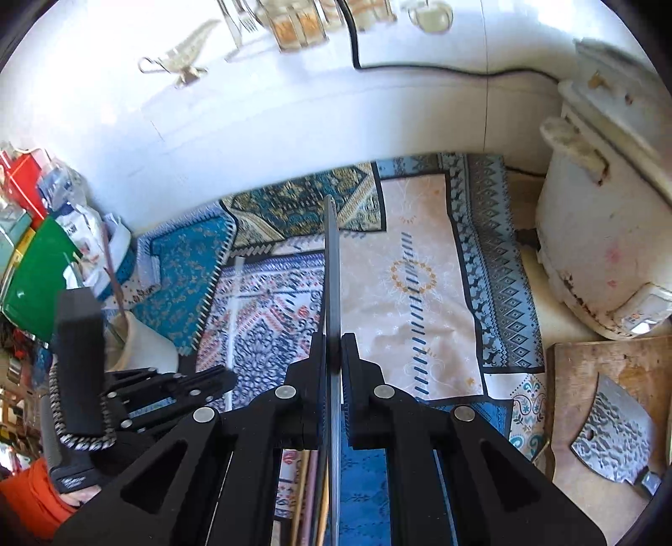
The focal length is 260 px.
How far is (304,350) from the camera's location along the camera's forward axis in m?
0.268

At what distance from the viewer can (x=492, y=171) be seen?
10.10 inches

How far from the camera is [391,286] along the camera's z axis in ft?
0.921

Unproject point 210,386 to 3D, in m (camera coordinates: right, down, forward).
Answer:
(-0.090, 0.083, 0.170)

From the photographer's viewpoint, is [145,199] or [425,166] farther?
[145,199]

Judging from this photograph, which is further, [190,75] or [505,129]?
[505,129]

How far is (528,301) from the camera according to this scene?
8.91 inches

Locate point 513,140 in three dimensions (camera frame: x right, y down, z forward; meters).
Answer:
(0.238, -0.177, 0.236)

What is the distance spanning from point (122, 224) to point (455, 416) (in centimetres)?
65.6

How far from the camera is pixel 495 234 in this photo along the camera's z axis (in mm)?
262

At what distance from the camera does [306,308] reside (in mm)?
298

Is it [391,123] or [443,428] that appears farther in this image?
[391,123]

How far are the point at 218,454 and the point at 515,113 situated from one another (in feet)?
1.273

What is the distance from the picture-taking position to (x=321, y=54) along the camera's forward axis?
19.6 cm

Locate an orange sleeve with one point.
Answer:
(30, 496)

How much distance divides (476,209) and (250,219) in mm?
335

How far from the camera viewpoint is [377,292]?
0.922 ft

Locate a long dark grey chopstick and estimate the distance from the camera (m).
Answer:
(332,269), 0.126 m

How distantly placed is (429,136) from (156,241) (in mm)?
512

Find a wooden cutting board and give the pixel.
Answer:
(588, 378)

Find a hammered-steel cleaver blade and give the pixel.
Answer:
(613,433)
